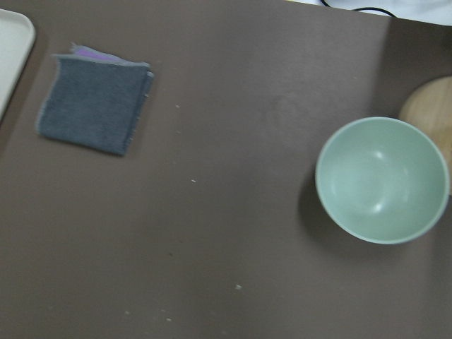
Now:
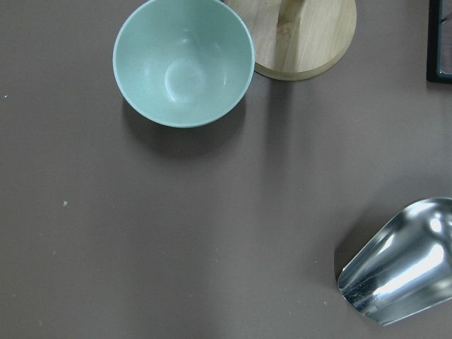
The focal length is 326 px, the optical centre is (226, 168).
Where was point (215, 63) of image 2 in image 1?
[393, 176]
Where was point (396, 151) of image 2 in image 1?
out of view
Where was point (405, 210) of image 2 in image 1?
out of view
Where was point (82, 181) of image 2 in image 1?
[256, 269]
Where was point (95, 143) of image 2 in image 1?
[270, 234]
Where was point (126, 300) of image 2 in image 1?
out of view
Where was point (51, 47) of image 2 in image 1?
[236, 140]
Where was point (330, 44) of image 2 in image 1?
out of view
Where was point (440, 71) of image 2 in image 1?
out of view
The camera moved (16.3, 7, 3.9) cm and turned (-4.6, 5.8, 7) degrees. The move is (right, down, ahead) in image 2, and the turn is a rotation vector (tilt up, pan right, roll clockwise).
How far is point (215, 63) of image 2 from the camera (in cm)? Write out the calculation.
In image 1: (393, 176)
Lens distortion: small
Corrected for the turn = (393, 176) rotated by (4.6, -5.8, -7) degrees = (352, 132)
Parallax in x = 352 − 215 = 137 px
Pixels from centre = 352 − 226 = 126 px
Depth = (focal length × move right − pixels from centre × move ahead) / parallax = (326 × 16.3 − 126 × 3.9) / 137 = (5313.8 − 491.4) / 137 = 4822.4 / 137 = 35.2 cm
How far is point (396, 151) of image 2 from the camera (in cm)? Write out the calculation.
In image 1: out of view, so can't triangulate
Depth by eye ≈ 35.9 cm
